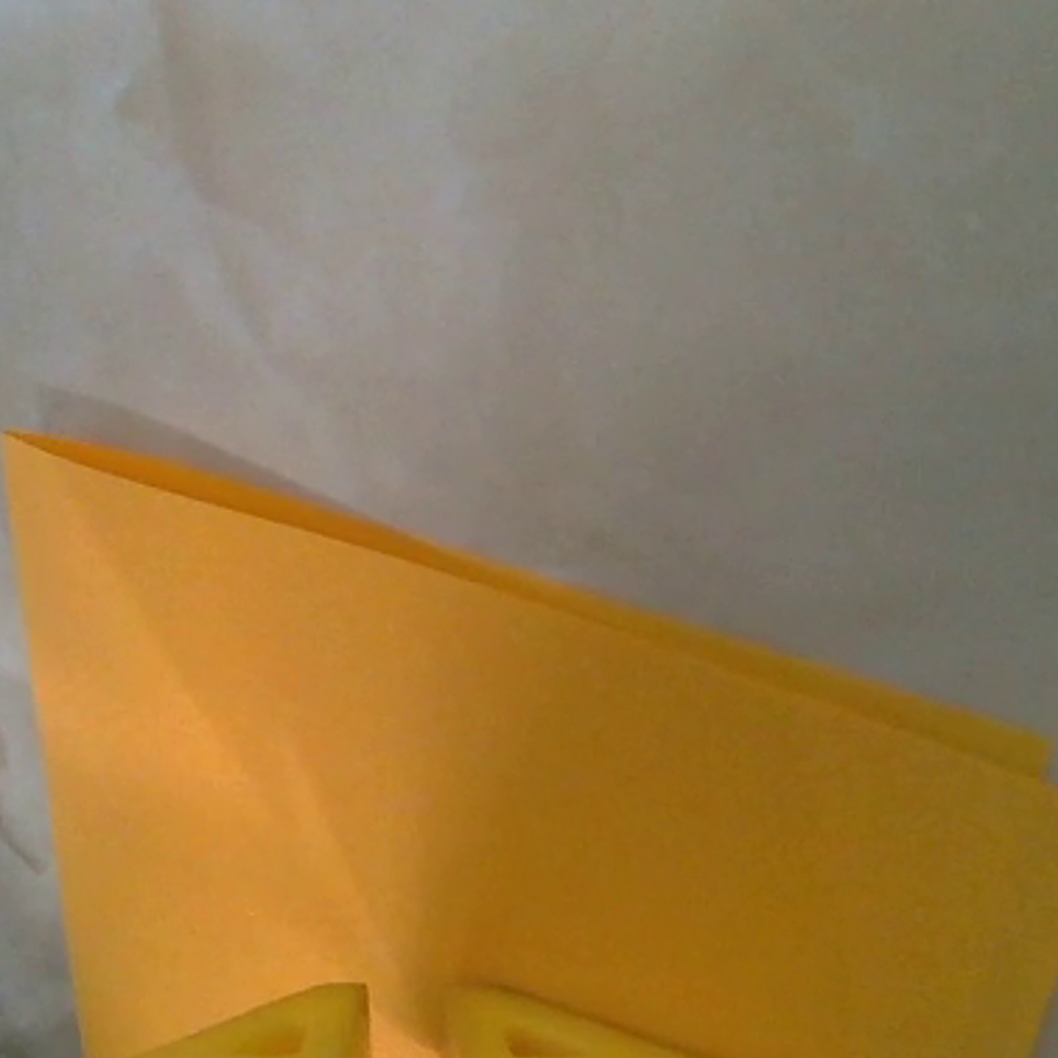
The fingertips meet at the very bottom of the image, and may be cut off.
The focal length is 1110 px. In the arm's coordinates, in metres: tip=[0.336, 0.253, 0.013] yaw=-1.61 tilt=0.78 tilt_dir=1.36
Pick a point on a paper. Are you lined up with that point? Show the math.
Paper: at (351, 751)
Where the gripper would land if lowered vertically: (432, 1031)
Gap right in the picture ≈ -0.009 m
Gap up in the picture ≈ 0.024 m
Picture right, in the arm's axes = (cos(yaw), sin(yaw)) = (cos(-1.61), sin(-1.61)) = (-0.039, -0.999)
Picture up, in the arm's axes = (-sin(yaw), cos(yaw)) = (0.999, -0.039)
Move = gap right × picture right + gap up × picture up = -0.009 × (-0.039, -0.999) + 0.024 × (0.999, -0.039) = (0.024, 0.008) m
New position = tip + move = (0.336, 0.253) + (0.024, 0.008) = (0.360, 0.261) m
Length of the move = √(0.024² + 0.008²) = 0.025 m
Lined up (within 0.02 m)? 0.025 ≥ 0.02, so no
